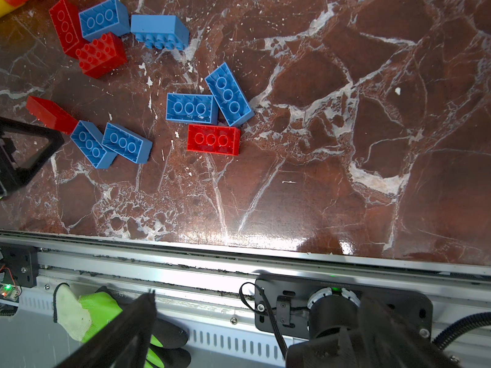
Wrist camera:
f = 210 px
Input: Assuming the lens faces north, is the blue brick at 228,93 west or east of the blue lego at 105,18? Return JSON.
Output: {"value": "east"}
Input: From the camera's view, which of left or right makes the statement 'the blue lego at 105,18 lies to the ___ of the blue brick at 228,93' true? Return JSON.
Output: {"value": "left"}
